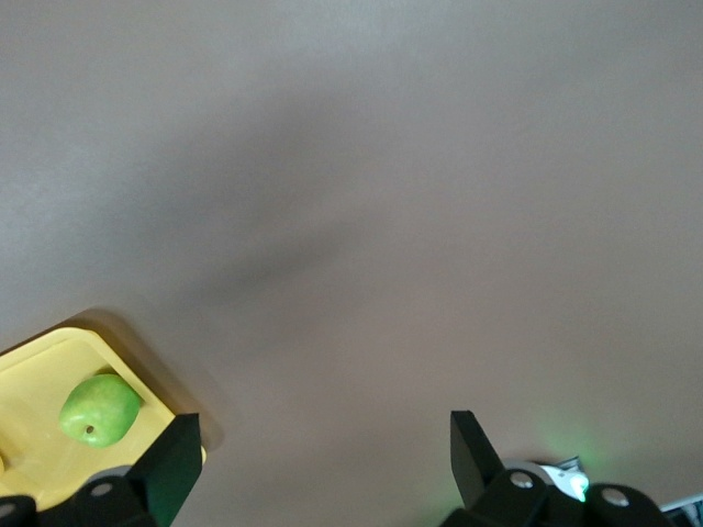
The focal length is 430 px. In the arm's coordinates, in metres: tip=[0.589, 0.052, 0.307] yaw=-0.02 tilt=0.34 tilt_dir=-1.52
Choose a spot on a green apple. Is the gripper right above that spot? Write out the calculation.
Green apple: pixel (101, 408)
Going straight down, the gripper lands at: (332, 190)
Gap right in the picture ≈ -0.268 m
Gap up in the picture ≈ -0.227 m
Picture right, in the arm's axes = (cos(yaw), sin(yaw)) = (cos(-0.02), sin(-0.02)) = (1.000, -0.020)
Picture up, in the arm's axes = (-sin(yaw), cos(yaw)) = (0.020, 1.000)
Move = gap right · picture right + gap up · picture up = -0.268 · (1.000, -0.020) + (-0.227) · (0.020, 1.000) = (-0.273, -0.222) m
Goal = tip + move = (0.589, 0.052) + (-0.273, -0.222) = (0.316, -0.170) m
Distance to move = √((-0.273)² + (-0.222)²) = 0.352 m
Lined up (within 0.02 m)? 0.352 ≥ 0.02, so no
